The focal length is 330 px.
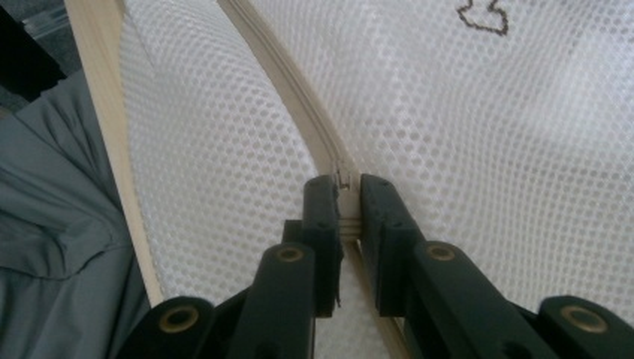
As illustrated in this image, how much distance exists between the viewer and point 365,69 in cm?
14.1

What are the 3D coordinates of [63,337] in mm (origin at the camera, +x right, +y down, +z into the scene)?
(-157, 98, 200)

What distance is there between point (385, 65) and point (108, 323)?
221mm

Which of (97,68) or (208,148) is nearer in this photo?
(208,148)

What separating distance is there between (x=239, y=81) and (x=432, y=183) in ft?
0.27

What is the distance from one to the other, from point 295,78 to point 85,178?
0.20 meters

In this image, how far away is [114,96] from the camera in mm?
190

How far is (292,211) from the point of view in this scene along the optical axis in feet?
0.33

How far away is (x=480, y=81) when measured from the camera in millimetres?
149

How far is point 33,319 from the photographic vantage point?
0.21m

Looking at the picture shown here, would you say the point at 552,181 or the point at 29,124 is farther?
the point at 29,124

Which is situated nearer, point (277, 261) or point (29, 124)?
point (277, 261)

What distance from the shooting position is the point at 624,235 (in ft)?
0.43

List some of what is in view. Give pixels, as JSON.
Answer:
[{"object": "white mesh zip bag", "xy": [465, 150]}]

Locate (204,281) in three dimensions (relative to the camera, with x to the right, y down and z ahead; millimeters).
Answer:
(-38, 35, 110)

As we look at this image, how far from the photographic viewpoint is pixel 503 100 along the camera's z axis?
14.9 centimetres

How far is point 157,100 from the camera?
0.15 metres

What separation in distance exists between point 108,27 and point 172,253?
0.17 m
